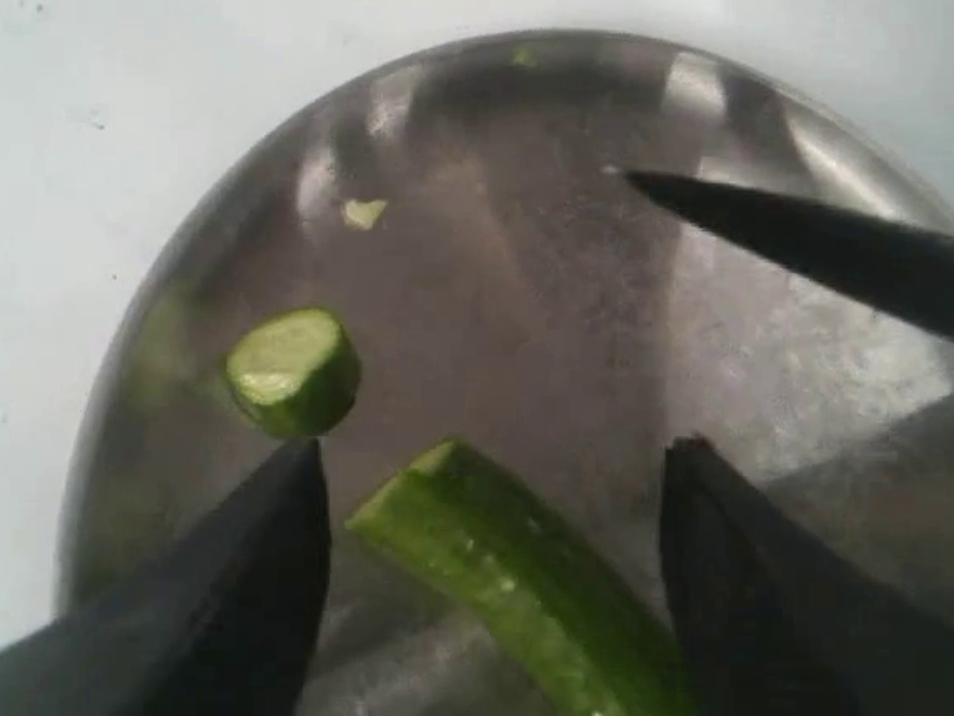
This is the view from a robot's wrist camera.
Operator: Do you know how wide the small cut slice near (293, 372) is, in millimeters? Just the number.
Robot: 27
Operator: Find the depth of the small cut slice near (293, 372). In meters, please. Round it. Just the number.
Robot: 0.17
